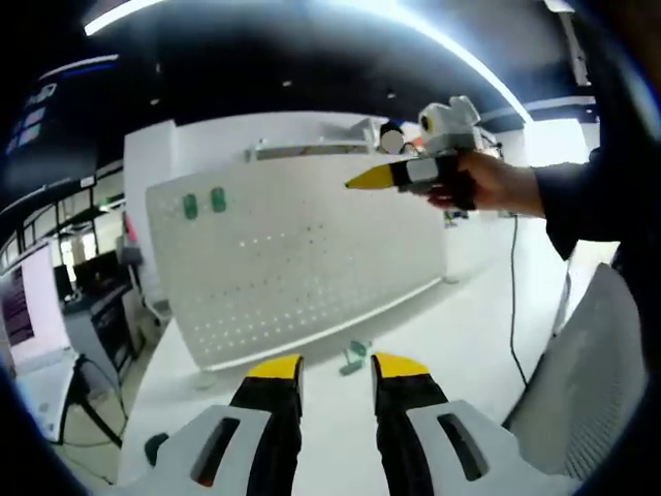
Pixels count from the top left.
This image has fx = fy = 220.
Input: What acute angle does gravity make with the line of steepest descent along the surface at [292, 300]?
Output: 0°
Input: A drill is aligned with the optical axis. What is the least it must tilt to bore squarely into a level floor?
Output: 80°
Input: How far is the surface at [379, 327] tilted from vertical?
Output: 90°
